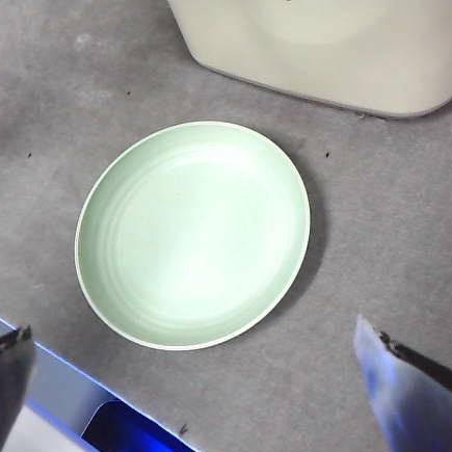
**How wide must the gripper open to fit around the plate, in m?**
0.196 m

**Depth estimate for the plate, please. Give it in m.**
0.392 m

